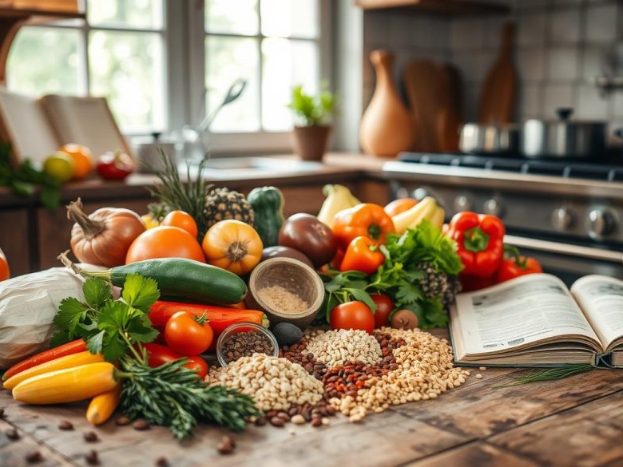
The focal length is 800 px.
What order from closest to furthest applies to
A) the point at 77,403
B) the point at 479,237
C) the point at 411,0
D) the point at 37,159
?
the point at 77,403 → the point at 479,237 → the point at 37,159 → the point at 411,0

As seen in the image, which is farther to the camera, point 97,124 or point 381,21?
point 381,21

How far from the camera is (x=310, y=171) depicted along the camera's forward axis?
10.4 ft

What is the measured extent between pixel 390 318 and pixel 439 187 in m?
1.78

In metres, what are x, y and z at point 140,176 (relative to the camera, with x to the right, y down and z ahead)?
(-0.64, -0.22, 3.02)

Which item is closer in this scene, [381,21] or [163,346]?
[163,346]

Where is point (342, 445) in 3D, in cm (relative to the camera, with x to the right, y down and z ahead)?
(3, 24, 90)

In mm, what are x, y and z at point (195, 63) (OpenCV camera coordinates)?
(-512, -749, 3524)

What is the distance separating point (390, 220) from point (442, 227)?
0.17 meters

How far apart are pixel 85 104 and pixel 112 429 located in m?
2.33

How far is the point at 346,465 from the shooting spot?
84cm

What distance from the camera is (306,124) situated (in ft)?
11.7

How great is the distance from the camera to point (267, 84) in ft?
12.5

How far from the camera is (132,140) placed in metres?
3.32

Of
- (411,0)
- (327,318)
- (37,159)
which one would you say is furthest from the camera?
(411,0)

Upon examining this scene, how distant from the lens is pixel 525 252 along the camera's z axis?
2840mm

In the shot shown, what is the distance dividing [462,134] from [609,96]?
26.4 inches

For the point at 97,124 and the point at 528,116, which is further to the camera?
the point at 528,116

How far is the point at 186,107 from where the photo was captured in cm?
356

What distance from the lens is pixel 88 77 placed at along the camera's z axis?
3.24 m

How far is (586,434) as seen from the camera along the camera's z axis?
0.93 m

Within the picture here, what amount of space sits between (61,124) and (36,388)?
213 cm

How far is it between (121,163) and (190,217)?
1.46m
